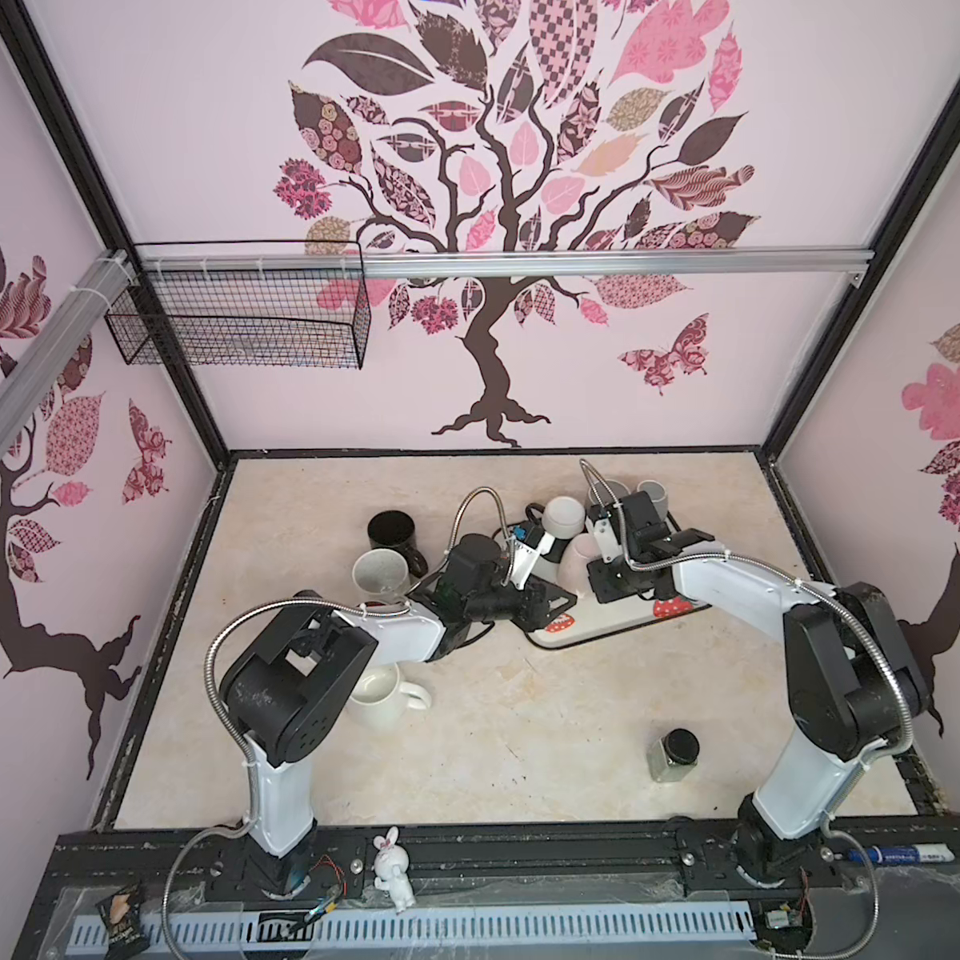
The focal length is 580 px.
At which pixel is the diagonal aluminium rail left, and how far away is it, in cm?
(112, 276), 84.5 cm
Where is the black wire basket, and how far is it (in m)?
(213, 303), 0.962 m
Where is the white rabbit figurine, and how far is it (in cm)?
(392, 858), 73.6 cm
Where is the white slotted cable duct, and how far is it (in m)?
(722, 921), 0.721 m
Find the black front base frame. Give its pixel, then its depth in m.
(874, 886), 0.730 m
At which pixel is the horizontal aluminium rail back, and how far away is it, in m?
(475, 262), 0.945 m
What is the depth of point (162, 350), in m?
1.017
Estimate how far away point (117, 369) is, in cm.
85.8
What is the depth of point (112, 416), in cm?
86.7
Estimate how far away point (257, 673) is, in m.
0.511
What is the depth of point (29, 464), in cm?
73.3
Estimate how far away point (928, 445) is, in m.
0.856
